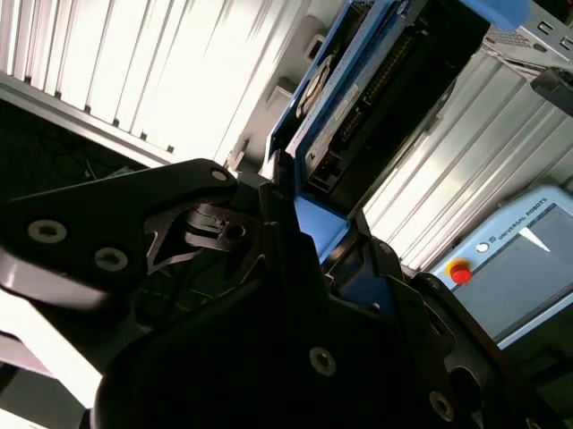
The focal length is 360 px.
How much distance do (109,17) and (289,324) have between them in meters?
0.475

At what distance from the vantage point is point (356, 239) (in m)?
0.135

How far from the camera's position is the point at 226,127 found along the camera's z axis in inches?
18.76

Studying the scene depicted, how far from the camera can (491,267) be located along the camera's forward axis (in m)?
0.539

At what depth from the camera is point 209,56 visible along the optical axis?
43.2cm

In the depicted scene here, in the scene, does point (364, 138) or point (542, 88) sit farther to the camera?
point (542, 88)

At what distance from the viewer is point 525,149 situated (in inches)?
18.78

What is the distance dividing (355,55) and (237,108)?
34.8 centimetres

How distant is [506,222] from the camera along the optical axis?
49.6cm

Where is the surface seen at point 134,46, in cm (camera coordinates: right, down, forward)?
(-18.4, -20.3, 42.9)

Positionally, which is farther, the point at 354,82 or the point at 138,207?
the point at 354,82

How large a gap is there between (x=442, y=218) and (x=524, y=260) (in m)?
0.141

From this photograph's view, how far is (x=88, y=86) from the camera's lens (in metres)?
0.455

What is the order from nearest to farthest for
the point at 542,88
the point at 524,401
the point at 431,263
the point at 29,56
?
the point at 524,401 < the point at 542,88 < the point at 29,56 < the point at 431,263

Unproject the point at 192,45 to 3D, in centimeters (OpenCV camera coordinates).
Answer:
(-11.3, -20.3, 42.5)

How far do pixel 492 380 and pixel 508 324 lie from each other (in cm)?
61.8

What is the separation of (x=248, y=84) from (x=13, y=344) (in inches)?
16.44

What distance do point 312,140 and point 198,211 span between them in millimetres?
69

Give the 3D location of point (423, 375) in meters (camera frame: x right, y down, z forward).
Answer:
(0.030, 0.035, 0.076)

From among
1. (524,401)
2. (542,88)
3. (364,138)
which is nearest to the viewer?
(524,401)

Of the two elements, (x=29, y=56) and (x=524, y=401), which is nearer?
(x=524, y=401)

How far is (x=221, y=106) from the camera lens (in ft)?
1.517

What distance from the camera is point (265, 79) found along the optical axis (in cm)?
44.3
